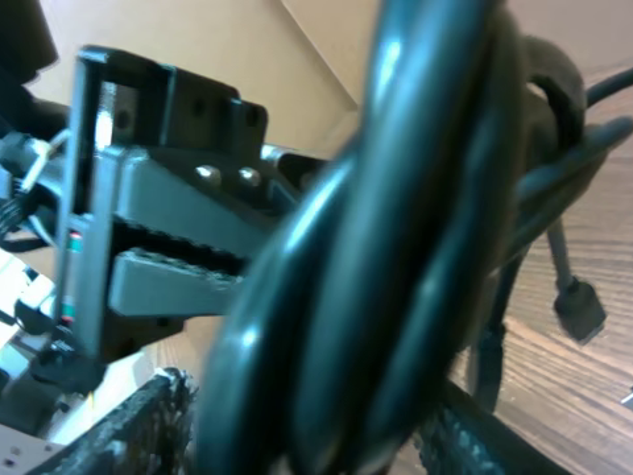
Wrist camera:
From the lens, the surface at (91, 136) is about 5.1 inches away.
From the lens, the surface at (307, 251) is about 2.4 inches away.
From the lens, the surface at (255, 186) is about 5.9 inches away.
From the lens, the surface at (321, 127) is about 42.9 inches away.
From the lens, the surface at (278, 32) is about 38.9 inches away.
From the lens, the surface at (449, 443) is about 3.0 inches away.
